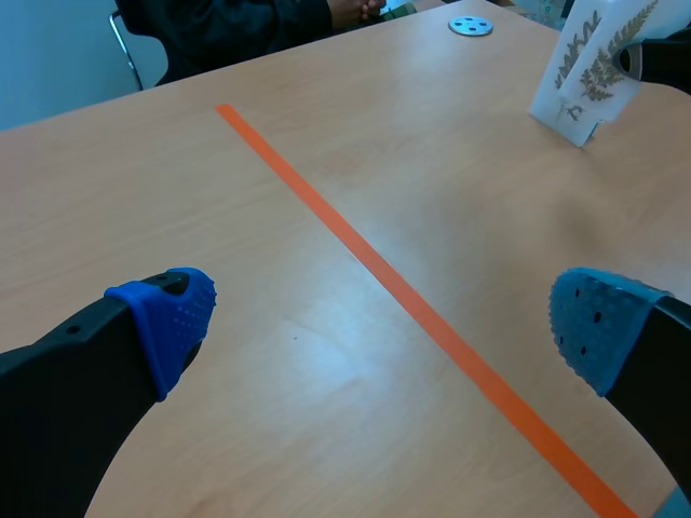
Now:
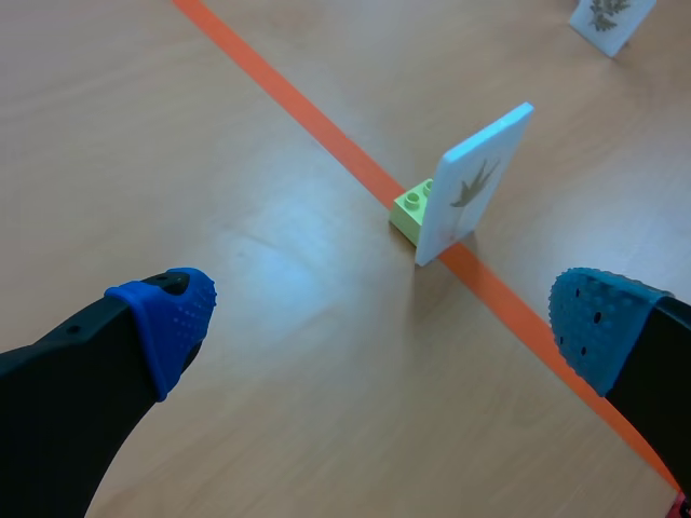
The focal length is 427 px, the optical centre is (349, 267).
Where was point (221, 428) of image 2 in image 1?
[271, 464]
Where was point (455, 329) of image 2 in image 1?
[451, 404]
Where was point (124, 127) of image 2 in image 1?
[221, 244]
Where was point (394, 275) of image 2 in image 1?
[407, 359]
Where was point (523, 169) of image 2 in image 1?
[516, 280]
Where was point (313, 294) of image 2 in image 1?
[345, 370]
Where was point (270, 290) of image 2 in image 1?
[313, 365]
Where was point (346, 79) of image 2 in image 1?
[381, 209]
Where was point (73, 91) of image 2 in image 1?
[190, 218]
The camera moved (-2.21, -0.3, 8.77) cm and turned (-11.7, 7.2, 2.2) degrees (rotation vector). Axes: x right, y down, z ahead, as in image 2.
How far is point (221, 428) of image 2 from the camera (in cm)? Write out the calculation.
In image 1: (271, 464)
Lens distortion: small
Without the rotation = (271, 464) rotated by (11.7, -7.2, -2.2) degrees = (227, 374)
Disparity in y = 374 - 428 = -54 px
Pixels from centre = 374 - 267 = 107 px
Depth = (focal length * move down - pixels from centre * move ahead) / disparity = (427 * (-0.3) - 107 * 8.77) / (-54) = (-128.1 - 938.39) / (-54) = -1066.49 / (-54) = 19.7 cm
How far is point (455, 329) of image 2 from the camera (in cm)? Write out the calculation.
In image 1: (451, 404)
Lens distortion: small
Without the rotation = (451, 404) rotated by (11.7, -7.2, -2.2) degrees = (396, 308)
Disparity in x = 396 - 455 = -59 px
Pixels from centre = 396 - 349 = 47 px
Depth = (focal length * move right - pixels from centre * move ahead) / disparity = (427 * (-2.21) - 47 * 8.77) / (-59) = (-943.67 - 412.19) / (-59) = -1355.86 / (-59) = 23.0 cm
